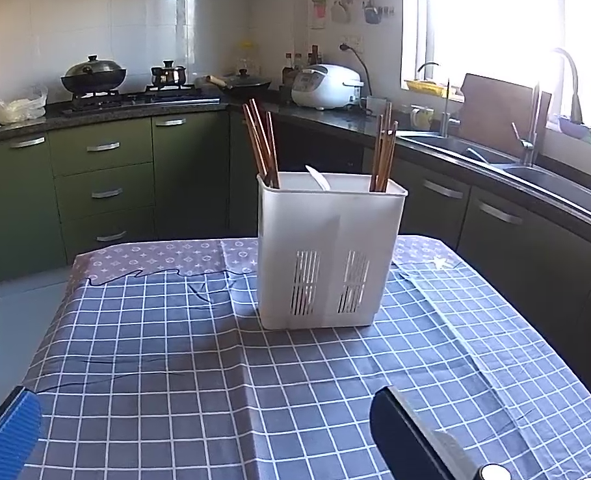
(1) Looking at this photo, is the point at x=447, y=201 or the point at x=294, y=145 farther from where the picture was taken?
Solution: The point at x=294, y=145.
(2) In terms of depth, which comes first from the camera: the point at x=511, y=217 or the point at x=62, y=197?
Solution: The point at x=511, y=217.
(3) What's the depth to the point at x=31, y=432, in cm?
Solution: 8.3 centimeters.
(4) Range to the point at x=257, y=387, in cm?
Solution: 34.9 centimeters.
